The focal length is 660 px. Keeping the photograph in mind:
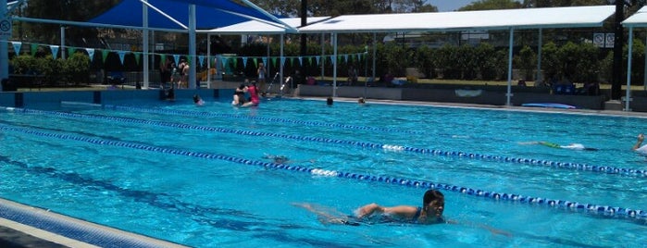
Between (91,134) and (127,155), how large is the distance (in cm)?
266

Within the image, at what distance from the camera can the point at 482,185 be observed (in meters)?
8.84

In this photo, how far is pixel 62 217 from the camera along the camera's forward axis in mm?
5582

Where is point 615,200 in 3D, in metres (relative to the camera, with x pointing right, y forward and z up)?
(3.61, 8.18, -0.94)

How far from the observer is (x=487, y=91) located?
23.0 meters

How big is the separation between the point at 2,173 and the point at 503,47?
1265 inches

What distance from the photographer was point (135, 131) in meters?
13.9

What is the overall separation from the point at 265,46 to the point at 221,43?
2.24 m

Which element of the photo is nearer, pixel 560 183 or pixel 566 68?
pixel 560 183

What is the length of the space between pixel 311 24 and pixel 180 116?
32.2 feet

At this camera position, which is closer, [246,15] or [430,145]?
[430,145]

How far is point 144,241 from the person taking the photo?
467cm

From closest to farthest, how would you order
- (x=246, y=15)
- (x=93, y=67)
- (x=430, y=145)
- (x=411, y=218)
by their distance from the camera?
(x=411, y=218), (x=430, y=145), (x=246, y=15), (x=93, y=67)

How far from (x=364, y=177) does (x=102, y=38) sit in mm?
32431

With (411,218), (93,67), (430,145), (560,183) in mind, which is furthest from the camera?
(93,67)

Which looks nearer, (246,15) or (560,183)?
(560,183)

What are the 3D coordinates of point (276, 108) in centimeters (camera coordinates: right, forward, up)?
(-144, 2028, 47)

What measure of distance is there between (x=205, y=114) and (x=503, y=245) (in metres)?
12.7

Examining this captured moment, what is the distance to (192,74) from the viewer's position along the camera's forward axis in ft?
82.8

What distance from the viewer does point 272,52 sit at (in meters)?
36.9

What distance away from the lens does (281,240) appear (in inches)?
251

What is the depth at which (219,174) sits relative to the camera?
950cm

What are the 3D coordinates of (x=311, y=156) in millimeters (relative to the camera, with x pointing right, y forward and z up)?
(-201, 11086, -550)
